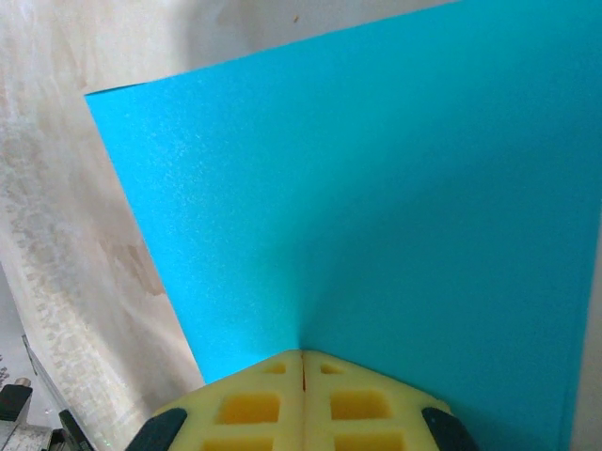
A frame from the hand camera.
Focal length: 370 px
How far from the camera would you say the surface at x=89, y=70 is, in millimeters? Depth: 135 millimeters.
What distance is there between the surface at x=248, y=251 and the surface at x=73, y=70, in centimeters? The distance is about 11.8 centimeters.
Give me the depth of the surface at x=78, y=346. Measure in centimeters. The surface at x=78, y=346 sits about 30.4 centimeters away.
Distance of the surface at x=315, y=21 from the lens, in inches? The surface at x=315, y=21 sits about 2.5 inches away.
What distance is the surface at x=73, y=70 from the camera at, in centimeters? 14.5 centimeters.
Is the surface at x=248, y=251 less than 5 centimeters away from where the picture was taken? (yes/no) no
